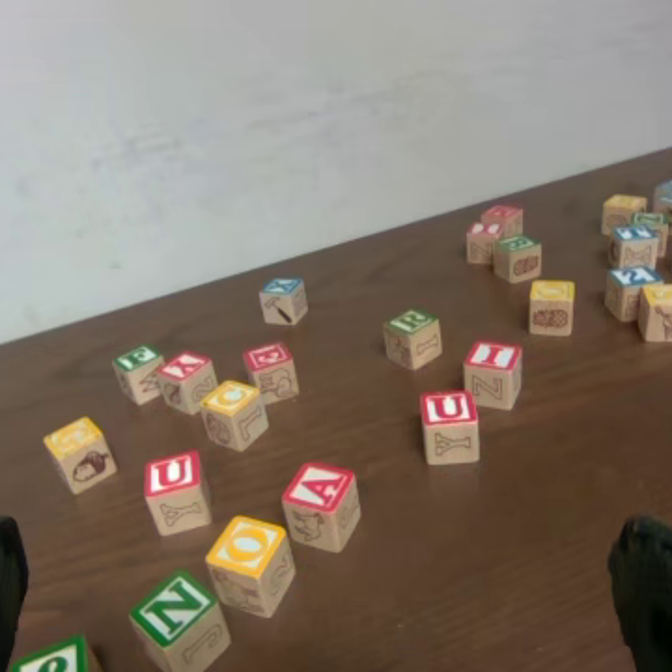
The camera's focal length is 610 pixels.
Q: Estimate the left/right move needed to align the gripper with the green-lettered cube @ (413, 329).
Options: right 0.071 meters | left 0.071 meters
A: right 0.071 meters
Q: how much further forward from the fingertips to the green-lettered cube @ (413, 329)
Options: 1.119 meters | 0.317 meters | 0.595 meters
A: 0.317 meters
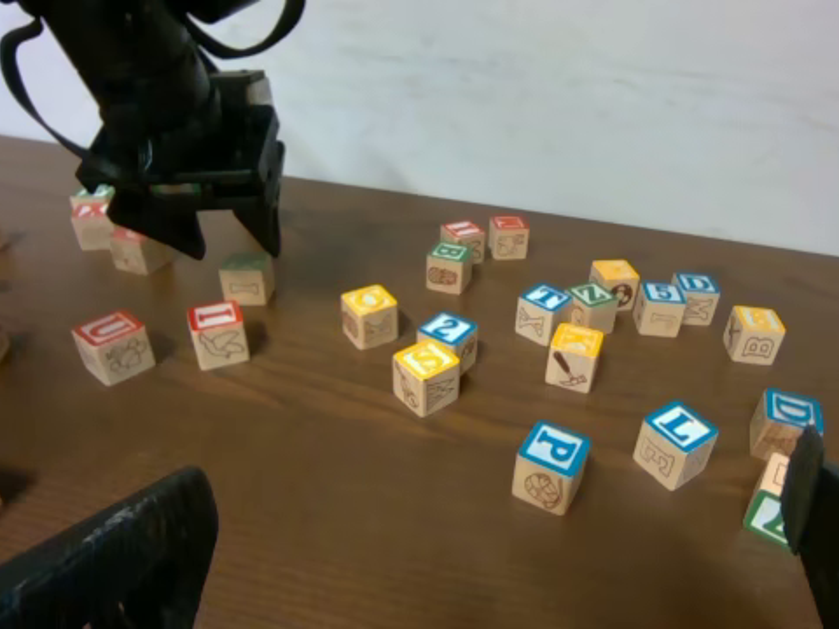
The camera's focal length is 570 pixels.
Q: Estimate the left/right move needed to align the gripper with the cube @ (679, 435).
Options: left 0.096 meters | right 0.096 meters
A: right 0.096 meters
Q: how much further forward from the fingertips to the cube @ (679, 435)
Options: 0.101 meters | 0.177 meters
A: 0.177 meters
